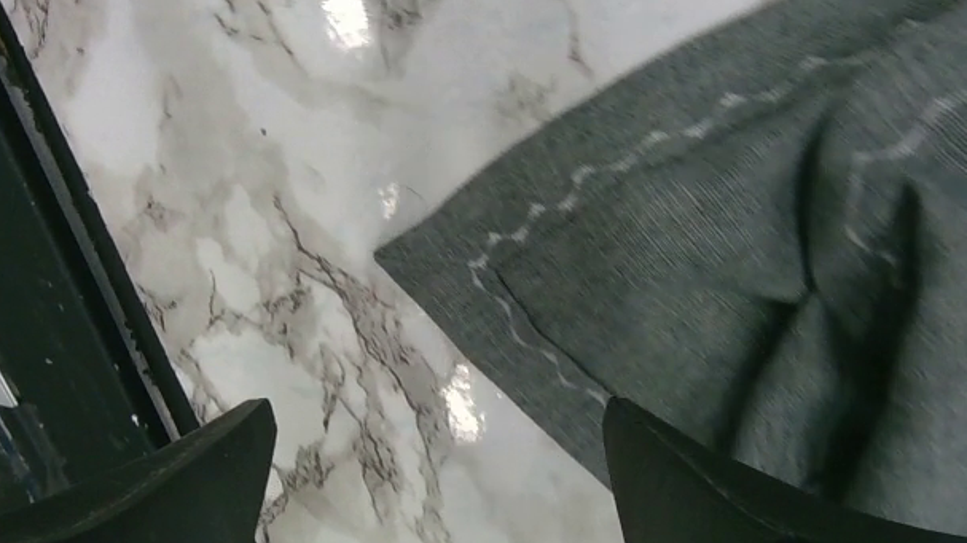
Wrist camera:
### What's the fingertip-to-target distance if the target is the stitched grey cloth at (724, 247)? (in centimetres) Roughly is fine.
9 centimeters.

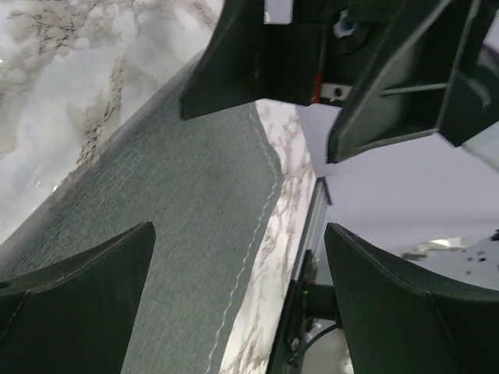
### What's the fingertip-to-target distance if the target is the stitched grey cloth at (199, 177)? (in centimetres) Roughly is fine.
18 centimeters.

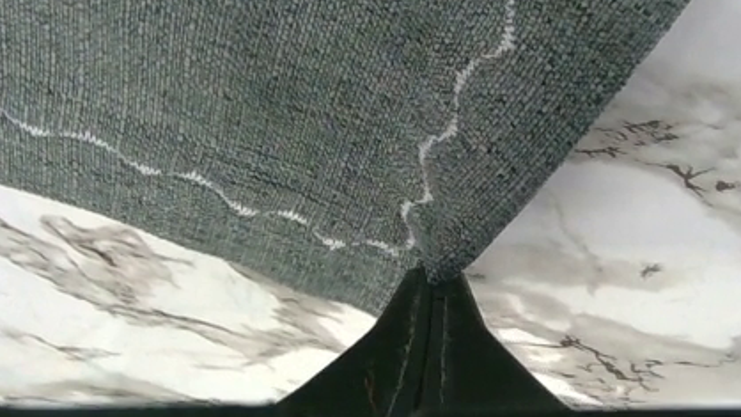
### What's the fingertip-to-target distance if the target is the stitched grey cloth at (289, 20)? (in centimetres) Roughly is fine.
6 centimeters.

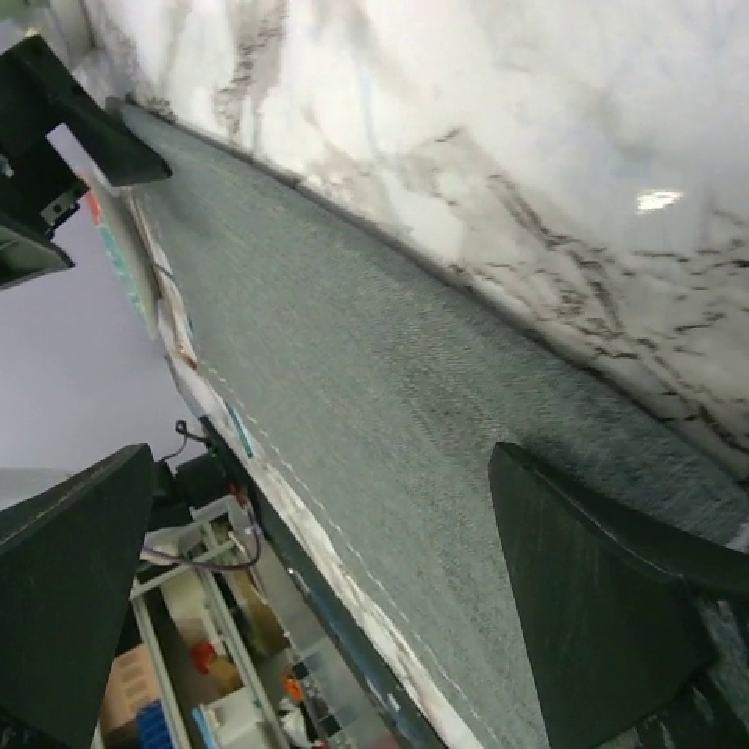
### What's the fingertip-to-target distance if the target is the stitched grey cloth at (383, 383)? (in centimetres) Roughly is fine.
7 centimeters.

